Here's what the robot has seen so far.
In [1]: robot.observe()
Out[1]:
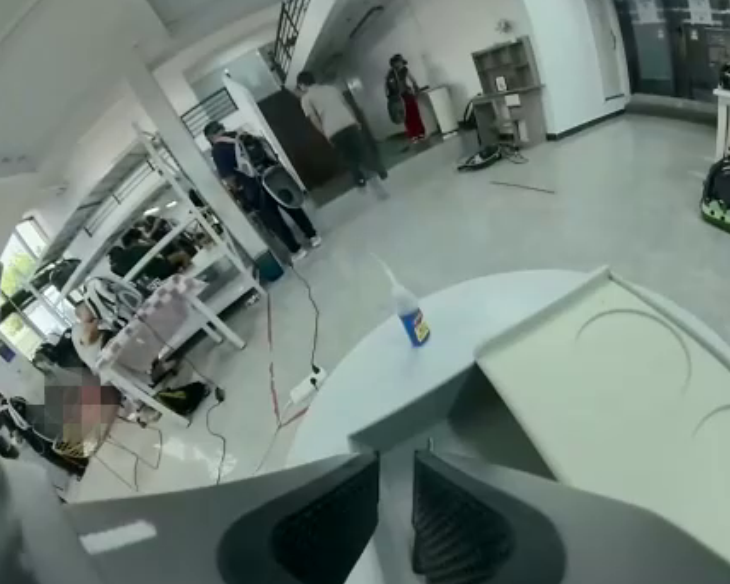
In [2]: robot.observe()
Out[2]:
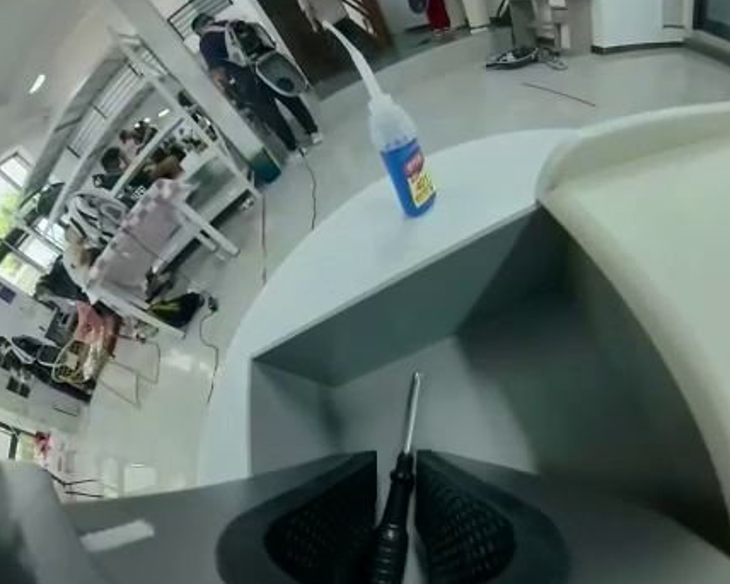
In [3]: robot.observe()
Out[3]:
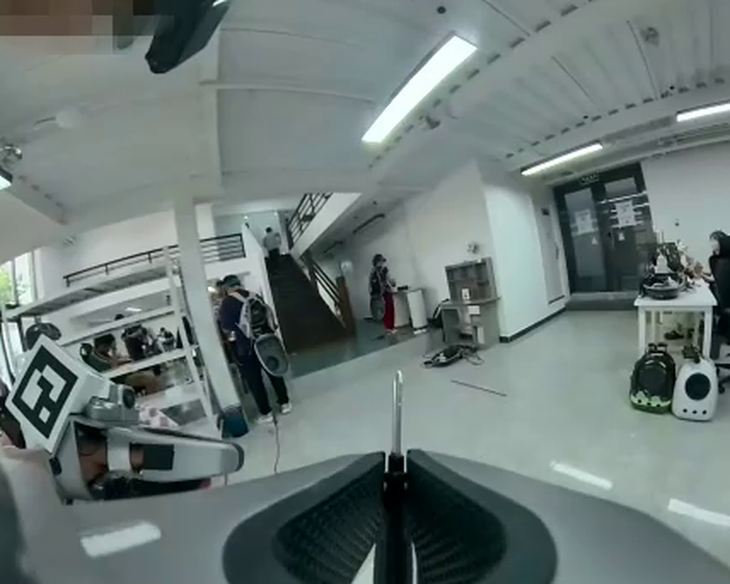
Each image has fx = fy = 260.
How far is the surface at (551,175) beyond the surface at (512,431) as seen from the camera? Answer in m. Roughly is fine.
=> Approximately 2.4 m
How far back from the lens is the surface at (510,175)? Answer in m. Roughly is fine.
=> Approximately 3.8 m
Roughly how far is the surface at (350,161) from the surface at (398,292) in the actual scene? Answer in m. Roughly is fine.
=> Approximately 2.4 m
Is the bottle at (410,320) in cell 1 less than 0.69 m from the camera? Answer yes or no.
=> Yes
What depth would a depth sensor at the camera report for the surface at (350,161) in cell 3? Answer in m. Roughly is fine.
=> Approximately 3.3 m
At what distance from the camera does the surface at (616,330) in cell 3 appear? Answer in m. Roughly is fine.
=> Approximately 2.5 m
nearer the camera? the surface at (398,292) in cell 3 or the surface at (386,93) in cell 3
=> The surface at (386,93) in cell 3
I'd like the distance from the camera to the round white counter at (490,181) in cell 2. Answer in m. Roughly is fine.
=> Approximately 0.2 m
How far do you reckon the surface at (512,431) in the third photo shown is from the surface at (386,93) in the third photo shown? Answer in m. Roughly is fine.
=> Approximately 3.0 m
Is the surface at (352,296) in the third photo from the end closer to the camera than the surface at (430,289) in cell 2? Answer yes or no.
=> No
